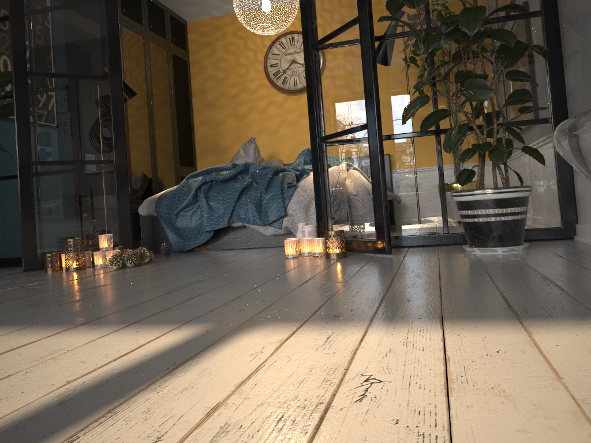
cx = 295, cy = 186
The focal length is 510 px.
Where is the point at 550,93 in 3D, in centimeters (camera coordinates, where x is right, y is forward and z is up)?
(136, 271, 49)

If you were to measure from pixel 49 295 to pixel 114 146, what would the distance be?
1503 millimetres

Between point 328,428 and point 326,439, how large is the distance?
0.03 metres

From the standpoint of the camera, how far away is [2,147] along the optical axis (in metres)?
3.32

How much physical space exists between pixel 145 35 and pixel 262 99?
4.80ft

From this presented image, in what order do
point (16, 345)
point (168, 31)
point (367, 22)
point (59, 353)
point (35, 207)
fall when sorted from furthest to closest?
1. point (168, 31)
2. point (35, 207)
3. point (367, 22)
4. point (16, 345)
5. point (59, 353)

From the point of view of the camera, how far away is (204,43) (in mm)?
6171

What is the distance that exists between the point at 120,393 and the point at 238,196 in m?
2.85

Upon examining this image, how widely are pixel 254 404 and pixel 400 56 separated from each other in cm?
254

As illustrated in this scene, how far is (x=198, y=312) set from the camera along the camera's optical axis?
1436 millimetres

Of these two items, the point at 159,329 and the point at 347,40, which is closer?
the point at 159,329

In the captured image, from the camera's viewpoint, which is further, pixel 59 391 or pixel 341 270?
pixel 341 270

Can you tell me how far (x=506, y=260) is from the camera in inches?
81.7

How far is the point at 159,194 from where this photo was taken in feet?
13.1

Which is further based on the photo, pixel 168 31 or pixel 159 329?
pixel 168 31

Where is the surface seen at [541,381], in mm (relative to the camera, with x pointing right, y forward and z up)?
(351, 729, -279)

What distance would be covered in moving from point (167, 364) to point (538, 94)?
250 centimetres

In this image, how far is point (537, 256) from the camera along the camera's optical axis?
2.08 m

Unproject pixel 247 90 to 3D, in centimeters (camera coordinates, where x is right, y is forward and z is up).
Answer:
(-56, 601, 113)

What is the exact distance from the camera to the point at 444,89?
9.40 feet

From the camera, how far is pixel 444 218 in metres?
2.85

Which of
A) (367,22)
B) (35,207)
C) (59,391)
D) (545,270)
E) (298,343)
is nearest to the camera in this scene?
(59,391)

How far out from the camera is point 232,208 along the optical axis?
11.8 feet
